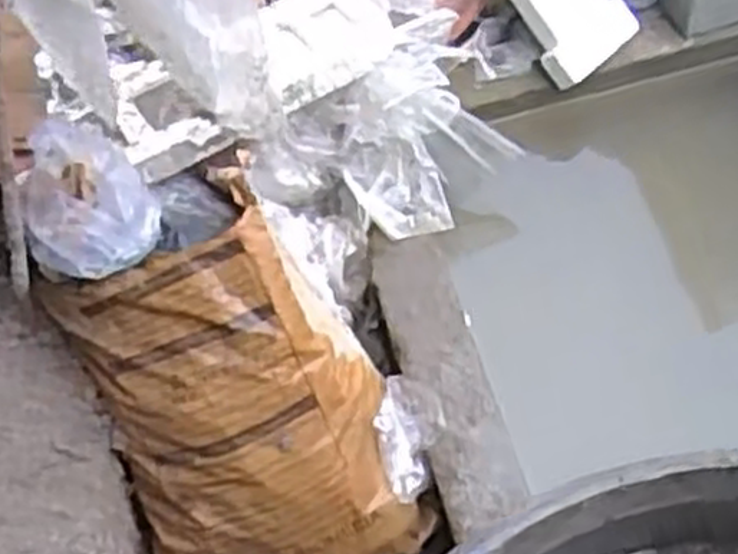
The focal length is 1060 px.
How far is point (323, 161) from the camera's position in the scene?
1494mm

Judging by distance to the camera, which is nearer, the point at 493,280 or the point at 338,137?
the point at 338,137

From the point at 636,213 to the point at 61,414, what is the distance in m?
0.879

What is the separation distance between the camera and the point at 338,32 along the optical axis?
1.426 metres

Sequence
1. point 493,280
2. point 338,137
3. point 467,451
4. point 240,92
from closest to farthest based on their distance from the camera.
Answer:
point 240,92 < point 467,451 < point 338,137 < point 493,280

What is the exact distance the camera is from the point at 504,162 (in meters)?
1.559

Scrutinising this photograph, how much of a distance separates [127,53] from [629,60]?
0.749m

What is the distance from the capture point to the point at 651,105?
5.381ft

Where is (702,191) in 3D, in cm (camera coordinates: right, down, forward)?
(50.4, -12.9, 157.1)

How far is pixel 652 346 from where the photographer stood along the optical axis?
1591 millimetres

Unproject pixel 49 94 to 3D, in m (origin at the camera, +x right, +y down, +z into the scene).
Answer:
(-0.410, -0.236, 1.368)

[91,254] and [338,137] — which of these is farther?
[338,137]

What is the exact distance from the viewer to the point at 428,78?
54.65 inches

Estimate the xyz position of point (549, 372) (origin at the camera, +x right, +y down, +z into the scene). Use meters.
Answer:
(0.278, 0.147, 1.629)

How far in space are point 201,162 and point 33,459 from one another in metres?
0.403

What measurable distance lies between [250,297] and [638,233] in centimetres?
69.5

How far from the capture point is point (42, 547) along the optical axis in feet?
3.641

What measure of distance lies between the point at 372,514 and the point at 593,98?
2.466 ft

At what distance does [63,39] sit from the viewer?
854 millimetres

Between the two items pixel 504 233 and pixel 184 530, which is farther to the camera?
pixel 504 233

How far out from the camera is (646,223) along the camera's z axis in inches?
62.81

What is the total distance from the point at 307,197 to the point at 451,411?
410 mm

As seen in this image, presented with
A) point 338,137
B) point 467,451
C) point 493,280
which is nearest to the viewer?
point 467,451
